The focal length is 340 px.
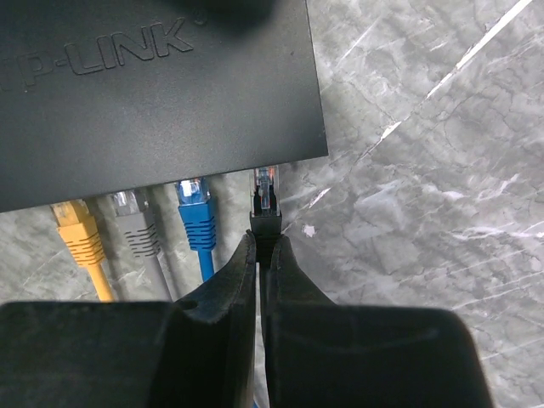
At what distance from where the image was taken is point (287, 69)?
0.113 metres

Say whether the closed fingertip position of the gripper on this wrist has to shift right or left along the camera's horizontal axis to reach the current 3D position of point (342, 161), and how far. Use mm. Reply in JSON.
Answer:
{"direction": "right", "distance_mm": 34}

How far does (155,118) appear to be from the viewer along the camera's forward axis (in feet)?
0.396

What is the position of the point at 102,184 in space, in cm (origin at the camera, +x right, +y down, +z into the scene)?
(-6.8, -0.7, 12.9)

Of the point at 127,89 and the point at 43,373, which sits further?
the point at 127,89

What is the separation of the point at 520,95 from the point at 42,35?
182mm

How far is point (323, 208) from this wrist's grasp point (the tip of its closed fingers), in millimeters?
30

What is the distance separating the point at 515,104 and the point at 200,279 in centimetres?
16.0

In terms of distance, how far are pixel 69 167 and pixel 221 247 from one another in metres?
0.072

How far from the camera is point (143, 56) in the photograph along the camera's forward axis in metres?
0.115

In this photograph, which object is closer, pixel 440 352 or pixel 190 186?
pixel 440 352

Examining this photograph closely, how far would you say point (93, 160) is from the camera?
0.126 meters

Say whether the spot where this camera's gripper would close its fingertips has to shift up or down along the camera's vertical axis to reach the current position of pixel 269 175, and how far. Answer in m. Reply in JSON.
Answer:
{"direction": "up", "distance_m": 0.029}

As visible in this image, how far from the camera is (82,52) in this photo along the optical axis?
11.6 cm

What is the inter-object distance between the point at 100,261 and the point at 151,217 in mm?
35

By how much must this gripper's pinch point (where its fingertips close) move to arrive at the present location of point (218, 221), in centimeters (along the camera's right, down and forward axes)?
(-2.3, -0.9, 0.8)

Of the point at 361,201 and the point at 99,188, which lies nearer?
the point at 99,188

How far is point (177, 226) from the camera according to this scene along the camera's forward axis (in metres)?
0.159

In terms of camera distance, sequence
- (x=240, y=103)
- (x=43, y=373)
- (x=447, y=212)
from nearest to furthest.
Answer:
(x=43, y=373)
(x=240, y=103)
(x=447, y=212)

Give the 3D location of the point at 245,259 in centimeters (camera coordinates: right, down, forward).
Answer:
(-1.1, 1.9, 11.0)

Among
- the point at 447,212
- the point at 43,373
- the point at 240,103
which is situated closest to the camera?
the point at 43,373

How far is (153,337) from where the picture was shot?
0.107 ft

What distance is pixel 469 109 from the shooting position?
0.137 m

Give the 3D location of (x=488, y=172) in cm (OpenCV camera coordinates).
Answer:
(9.1, -1.3, 14.4)

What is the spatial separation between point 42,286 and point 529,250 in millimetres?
242

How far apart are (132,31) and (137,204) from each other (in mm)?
65

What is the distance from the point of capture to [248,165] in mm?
124
